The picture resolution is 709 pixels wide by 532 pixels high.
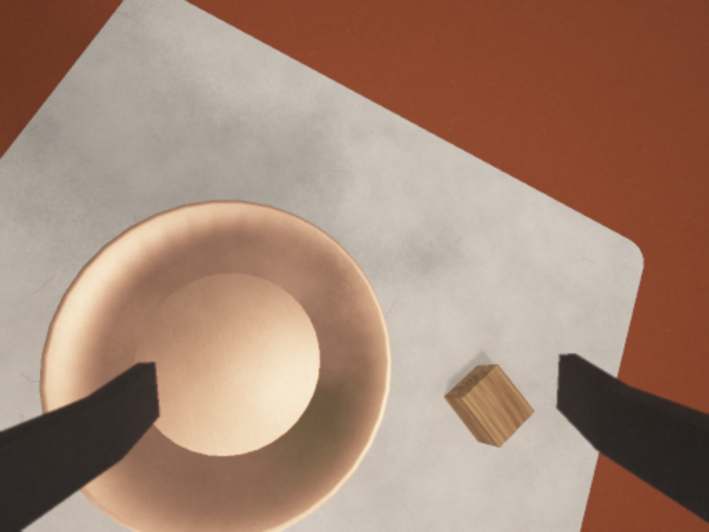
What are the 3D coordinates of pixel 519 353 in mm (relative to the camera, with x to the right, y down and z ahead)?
(108, 58, 309)

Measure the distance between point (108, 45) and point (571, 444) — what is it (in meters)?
0.386

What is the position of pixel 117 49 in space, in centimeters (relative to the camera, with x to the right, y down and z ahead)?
(-14.8, -13.5, 29.5)

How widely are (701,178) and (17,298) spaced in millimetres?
486

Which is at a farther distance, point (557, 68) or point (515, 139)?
point (557, 68)

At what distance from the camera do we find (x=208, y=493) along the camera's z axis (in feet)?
0.785

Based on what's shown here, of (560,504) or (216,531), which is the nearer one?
(216,531)

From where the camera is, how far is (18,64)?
280 mm

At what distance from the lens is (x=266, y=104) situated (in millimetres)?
309

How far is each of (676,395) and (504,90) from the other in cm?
25.1

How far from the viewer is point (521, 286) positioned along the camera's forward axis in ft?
1.053

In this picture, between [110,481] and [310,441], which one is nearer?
[110,481]

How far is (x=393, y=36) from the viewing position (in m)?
0.346

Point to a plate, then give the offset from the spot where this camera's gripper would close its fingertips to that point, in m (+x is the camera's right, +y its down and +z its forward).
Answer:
[230, 366], offset (-0.070, 0.024, 0.137)

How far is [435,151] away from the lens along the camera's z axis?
33.0 cm

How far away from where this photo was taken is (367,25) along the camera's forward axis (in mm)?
343

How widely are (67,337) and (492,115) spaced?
0.308 meters

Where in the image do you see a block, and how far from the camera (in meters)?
(489, 405), 0.269 meters

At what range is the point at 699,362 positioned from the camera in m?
0.341
